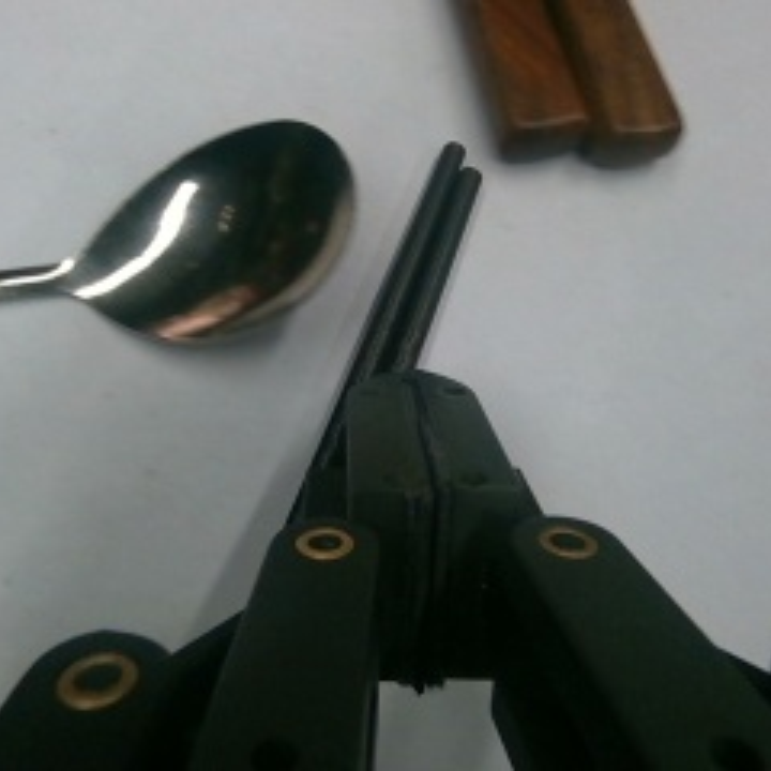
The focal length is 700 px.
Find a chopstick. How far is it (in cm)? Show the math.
Position in the image: (403, 310)
Edge pixels: (373, 303), (430, 326)
Span in pixels = sqrt((430 - 373)^2 + (326 - 303)^2) = 61 px
Actual span: about 1.1 cm
Distance from the camera = focal length * actual span / span in pixels = 700 * 1.1 / 61 = 12.6 cm
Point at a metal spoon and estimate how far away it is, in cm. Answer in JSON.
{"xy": [213, 248], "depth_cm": 11.6}
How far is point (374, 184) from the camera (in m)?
0.13
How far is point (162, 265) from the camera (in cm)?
11.9
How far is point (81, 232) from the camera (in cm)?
12.9
